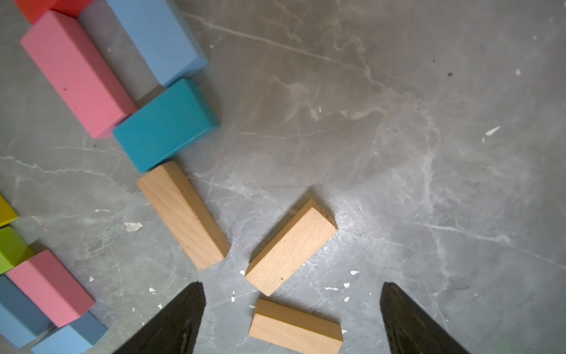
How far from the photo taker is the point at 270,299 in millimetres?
175

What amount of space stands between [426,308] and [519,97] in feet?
0.51

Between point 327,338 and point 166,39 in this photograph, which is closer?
point 166,39

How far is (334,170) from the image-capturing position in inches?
5.55

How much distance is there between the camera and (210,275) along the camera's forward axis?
17.4cm

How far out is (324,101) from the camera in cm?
13.0

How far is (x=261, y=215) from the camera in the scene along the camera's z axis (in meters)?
0.15

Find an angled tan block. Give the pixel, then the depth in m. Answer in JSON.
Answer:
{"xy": [290, 249], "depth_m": 0.144}

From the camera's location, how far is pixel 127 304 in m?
0.19

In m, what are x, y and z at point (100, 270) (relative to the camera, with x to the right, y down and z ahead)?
(-0.161, 0.077, 0.183)

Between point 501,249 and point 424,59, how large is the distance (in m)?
0.14

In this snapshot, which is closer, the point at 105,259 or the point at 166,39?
the point at 166,39

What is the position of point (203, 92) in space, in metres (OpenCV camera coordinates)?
(-0.052, -0.052, 0.136)

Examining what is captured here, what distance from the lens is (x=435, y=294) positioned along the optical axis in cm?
16.0

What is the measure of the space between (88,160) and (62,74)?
0.06m

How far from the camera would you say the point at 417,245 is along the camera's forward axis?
150 mm

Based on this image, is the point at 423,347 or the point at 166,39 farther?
the point at 166,39

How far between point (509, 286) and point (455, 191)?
9.2cm
